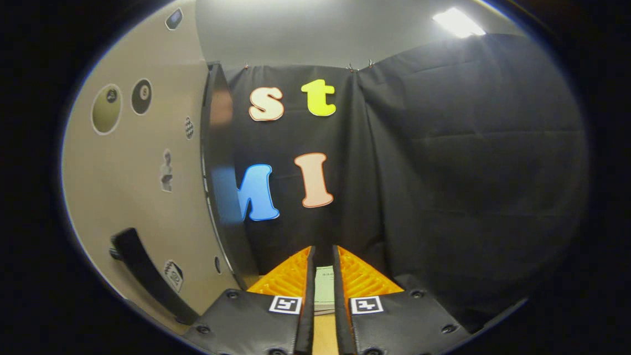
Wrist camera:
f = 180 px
Q: From this vantage point, how far off is the spot at pixel (333, 206) in millimeters? Format: JSON
A: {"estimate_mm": 938}
Q: Please estimate how far the spot at pixel (445, 138) lies from the spot at pixel (321, 150). (Unit: millimeters) Format: JSON
A: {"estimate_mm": 633}
Q: the camera and the spot at pixel (321, 150) less than 2000 mm apart? Format: JSON
A: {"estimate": true}
Q: What's the range from the camera to the spot at pixel (341, 79) in millimeters? Format: JSON
A: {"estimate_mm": 1040}
Q: What depth does the camera see the spot at pixel (302, 71) at in millimeters? Format: JSON
A: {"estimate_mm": 976}
Q: Please compare the spot at pixel (465, 212) and the spot at pixel (313, 230) and say which is nearer to the camera. Format: JSON
A: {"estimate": "spot at pixel (465, 212)"}
Q: Along the viewing direction, how far away is the spot at pixel (445, 138) in millimeters? Format: JSON
A: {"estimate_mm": 577}
